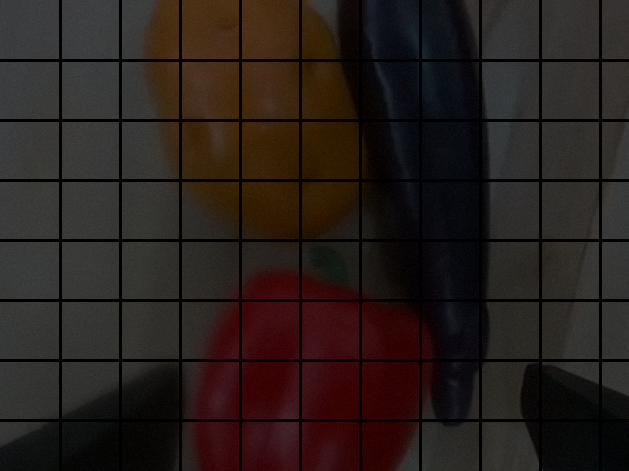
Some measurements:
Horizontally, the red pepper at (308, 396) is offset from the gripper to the left.
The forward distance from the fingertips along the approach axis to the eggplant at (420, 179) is eight centimetres.
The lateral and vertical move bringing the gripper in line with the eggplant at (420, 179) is three centimetres to the right and three centimetres up.
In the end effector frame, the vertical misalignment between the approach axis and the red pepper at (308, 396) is two centimetres down.
